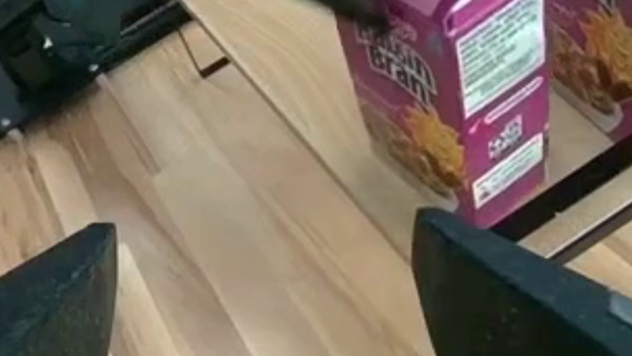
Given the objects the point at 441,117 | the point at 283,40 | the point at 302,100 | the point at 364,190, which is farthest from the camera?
the point at 283,40

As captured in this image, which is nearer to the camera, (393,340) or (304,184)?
(393,340)

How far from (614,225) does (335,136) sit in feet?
0.442

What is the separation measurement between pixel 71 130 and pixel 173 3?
7.25 inches

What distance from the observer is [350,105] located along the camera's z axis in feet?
1.239

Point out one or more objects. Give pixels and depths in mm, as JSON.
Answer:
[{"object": "pink cereal box", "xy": [450, 59], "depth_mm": 229}]

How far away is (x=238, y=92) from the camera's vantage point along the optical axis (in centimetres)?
62.9

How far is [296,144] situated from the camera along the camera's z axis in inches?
22.50

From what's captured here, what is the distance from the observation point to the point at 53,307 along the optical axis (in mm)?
71

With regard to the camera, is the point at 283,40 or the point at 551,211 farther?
the point at 283,40

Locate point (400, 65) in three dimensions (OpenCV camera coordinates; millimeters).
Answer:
(30, -43, 260)

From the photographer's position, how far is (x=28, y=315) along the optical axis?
0.067m

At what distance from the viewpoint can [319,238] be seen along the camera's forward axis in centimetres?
51.0

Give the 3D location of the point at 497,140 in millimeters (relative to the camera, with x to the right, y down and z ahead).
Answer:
(66, -15, 268)

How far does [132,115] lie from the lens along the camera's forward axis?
2.112ft

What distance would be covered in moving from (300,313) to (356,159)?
16.4 cm

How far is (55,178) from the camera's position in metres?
0.616

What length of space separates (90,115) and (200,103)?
0.123 meters
